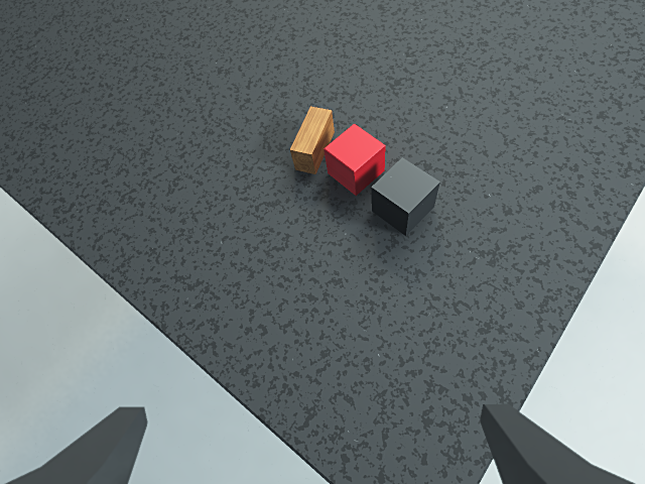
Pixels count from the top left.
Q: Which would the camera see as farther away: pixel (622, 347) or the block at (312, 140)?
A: pixel (622, 347)
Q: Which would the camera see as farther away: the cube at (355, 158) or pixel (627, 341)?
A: pixel (627, 341)
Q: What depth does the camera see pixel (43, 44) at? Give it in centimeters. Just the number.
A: 54.7
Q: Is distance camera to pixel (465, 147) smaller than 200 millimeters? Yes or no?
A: No
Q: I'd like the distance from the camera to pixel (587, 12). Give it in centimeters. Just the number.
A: 45.7
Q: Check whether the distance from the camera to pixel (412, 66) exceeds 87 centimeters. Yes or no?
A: No
